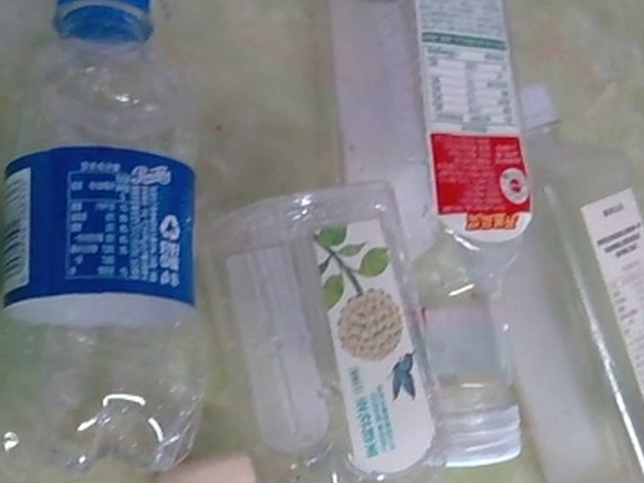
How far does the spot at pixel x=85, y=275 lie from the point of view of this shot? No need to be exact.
18 cm
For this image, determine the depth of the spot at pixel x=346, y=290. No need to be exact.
22 cm
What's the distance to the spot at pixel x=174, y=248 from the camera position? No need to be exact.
20 cm
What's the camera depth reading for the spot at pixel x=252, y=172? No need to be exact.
28 cm
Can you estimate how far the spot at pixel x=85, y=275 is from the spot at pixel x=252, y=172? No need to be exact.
11 cm
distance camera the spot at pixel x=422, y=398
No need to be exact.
23 cm
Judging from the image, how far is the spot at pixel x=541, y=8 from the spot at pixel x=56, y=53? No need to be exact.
27 cm
